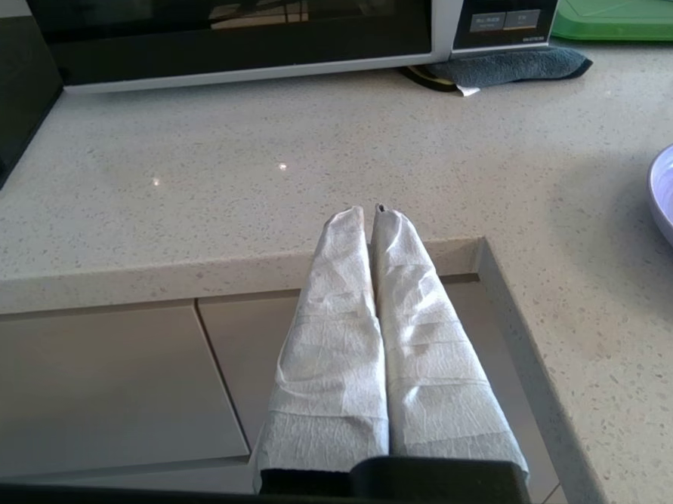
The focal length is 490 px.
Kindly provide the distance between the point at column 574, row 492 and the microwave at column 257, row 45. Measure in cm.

~42.8 cm

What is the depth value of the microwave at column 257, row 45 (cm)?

~45.6 cm

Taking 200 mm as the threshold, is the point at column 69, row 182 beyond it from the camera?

yes

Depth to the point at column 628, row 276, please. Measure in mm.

~322 mm

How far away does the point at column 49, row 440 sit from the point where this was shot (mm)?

~525 mm

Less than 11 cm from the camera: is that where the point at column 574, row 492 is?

no

